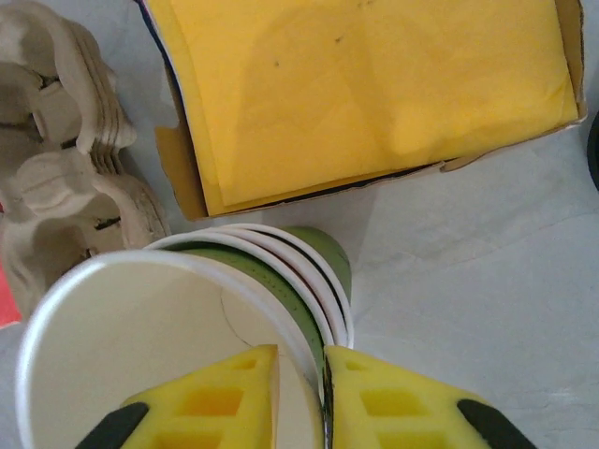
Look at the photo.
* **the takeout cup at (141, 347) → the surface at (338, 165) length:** 13 centimetres
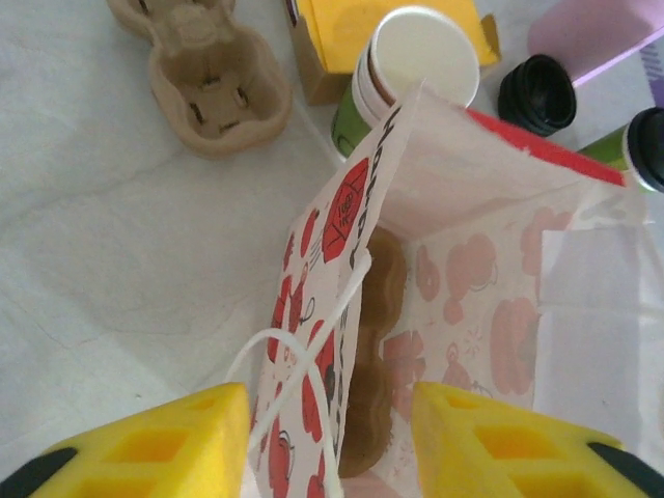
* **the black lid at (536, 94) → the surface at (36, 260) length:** 54 centimetres
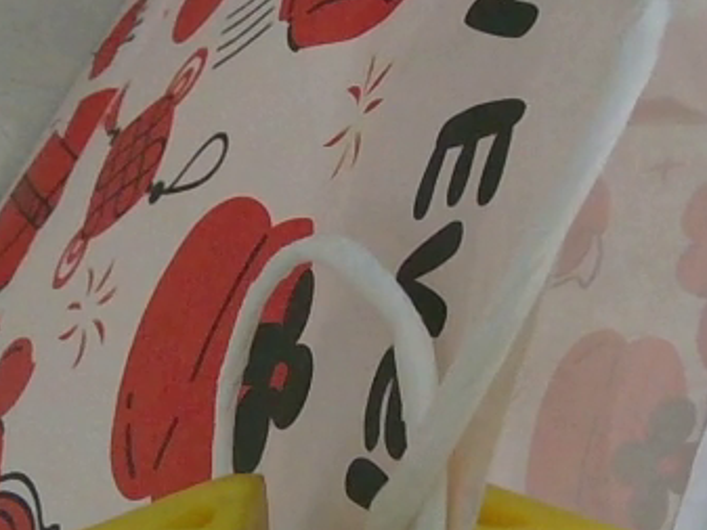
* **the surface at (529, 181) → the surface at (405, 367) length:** 2 centimetres
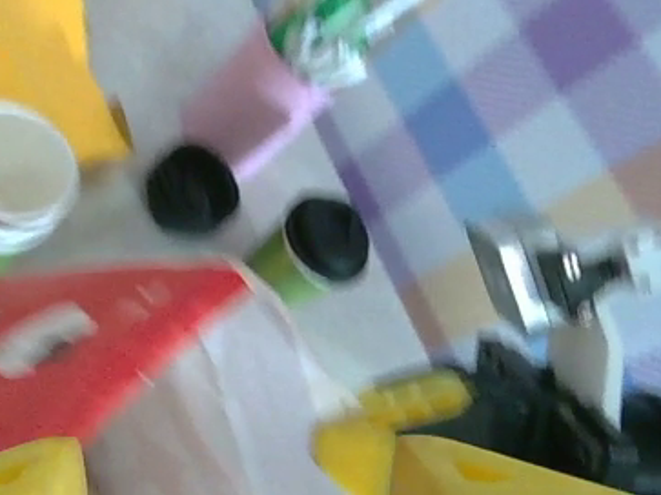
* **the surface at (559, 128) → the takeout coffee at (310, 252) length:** 32 centimetres
